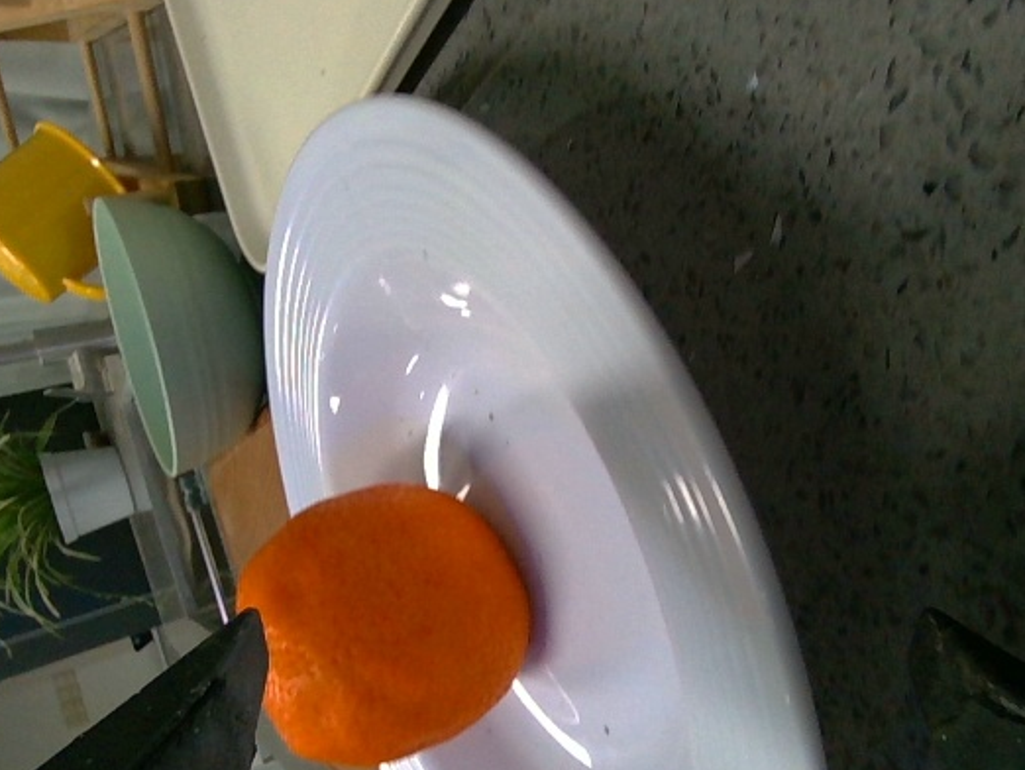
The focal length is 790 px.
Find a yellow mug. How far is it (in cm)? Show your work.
Location: (24, 213)
Endpoints: (0, 272), (109, 173)
Span in pixels = sqrt((109 - 0)**2 + (272 - 173)**2) = 147 px
Real span ~ 8.2 cm
Depth = focal length * real span / span in pixels = 790 * 8.2 / 147 = 44.1 cm
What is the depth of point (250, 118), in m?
0.313
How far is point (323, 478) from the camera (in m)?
0.246
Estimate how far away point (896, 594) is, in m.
0.114
